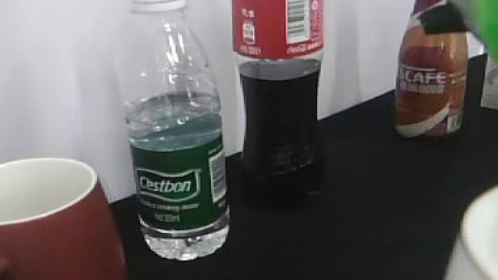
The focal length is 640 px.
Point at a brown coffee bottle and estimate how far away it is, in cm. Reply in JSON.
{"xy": [429, 77], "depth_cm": 49.4}
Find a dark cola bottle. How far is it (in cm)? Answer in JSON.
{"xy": [281, 63], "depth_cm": 40.9}
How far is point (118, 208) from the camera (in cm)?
46.7
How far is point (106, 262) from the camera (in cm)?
32.6
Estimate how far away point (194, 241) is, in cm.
39.4
